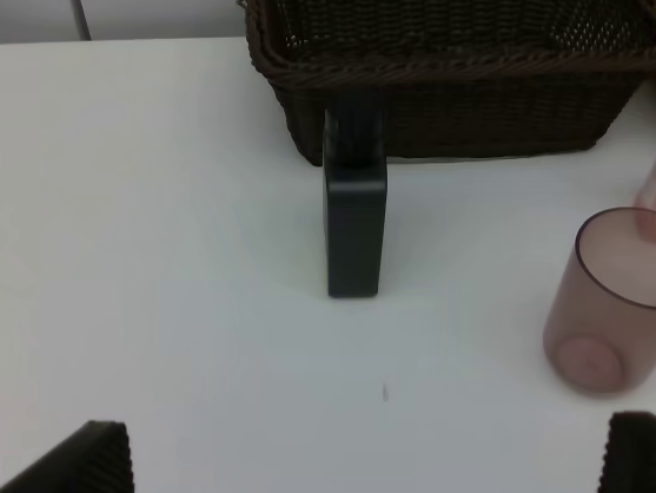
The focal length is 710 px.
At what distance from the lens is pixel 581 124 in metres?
0.524

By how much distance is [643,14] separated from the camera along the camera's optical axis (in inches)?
20.56

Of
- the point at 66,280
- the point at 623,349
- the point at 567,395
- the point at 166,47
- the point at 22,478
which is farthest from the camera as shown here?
the point at 166,47

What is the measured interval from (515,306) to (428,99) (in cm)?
15.1

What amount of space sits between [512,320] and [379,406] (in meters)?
0.108

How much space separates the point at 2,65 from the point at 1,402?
33.0 centimetres

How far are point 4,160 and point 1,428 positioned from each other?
224mm

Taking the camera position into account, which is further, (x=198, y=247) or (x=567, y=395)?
(x=198, y=247)

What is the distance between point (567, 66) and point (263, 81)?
10.17 inches

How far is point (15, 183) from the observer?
52.8cm

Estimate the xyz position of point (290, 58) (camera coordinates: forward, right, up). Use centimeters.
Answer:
(59.7, -3.1, 15.5)

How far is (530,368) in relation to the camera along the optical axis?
433 millimetres

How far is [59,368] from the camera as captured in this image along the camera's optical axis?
1.403 feet

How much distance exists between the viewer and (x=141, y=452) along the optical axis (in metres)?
0.394

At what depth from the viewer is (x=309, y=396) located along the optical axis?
1.368ft

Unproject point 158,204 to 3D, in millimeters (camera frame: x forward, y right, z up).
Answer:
(517, -121, 30)

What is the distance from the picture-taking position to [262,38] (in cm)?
49.7

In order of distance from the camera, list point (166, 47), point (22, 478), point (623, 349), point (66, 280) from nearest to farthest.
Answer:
point (22, 478), point (623, 349), point (66, 280), point (166, 47)

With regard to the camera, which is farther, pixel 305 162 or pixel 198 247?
pixel 305 162

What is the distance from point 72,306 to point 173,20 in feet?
1.061

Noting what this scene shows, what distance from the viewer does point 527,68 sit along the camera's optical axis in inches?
18.22

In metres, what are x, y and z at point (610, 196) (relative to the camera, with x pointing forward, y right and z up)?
(0.530, 0.210, 0.037)

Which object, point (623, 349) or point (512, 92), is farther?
point (512, 92)
